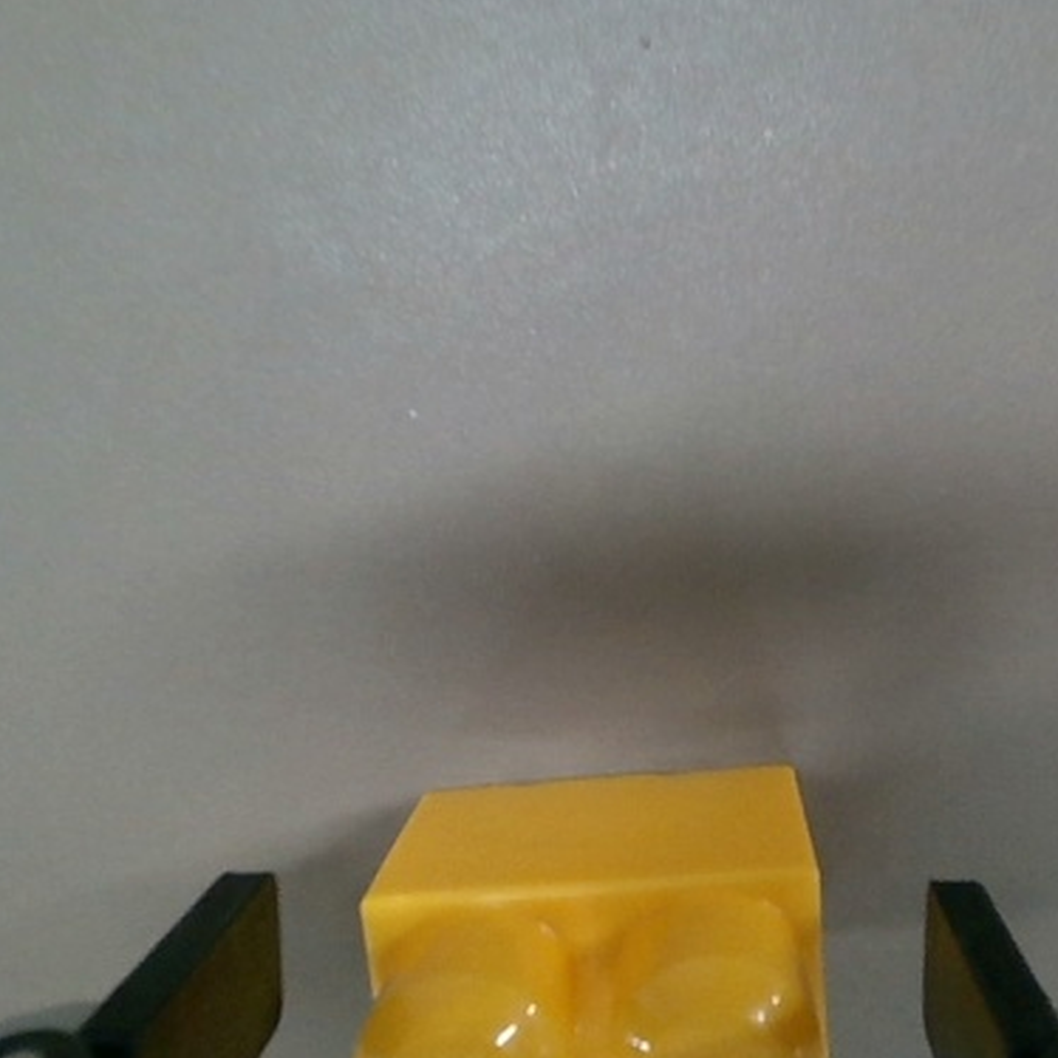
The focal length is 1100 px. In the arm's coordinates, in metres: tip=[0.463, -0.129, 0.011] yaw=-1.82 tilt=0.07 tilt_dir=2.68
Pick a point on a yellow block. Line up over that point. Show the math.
Yellow block: pixel (595, 985)
Spot straight below the gripper: (607, 902)
Error right in the picture ≈ 0.000 m
Error up in the picture ≈ 0.000 m
Picture right, in the arm's axes = (cos(yaw), sin(yaw)) = (cos(-1.82), sin(-1.82)) = (-0.247, -0.969)
Picture up, in the arm's axes = (-sin(yaw), cos(yaw)) = (0.969, -0.247)
Move = error right · picture right + error up · picture up = 0.000 · (-0.247, -0.969) + 0.000 · (0.969, -0.247) = (0.000, 0.000) m
New position = tip + move = (0.463, -0.129) + (0.000, 0.000) = (0.463, -0.129) m
Length of the move = √(0.000² + 0.000²) = 0.000 m
Already lined up (within 0.02 m)? 0.000 < 0.02, so yes
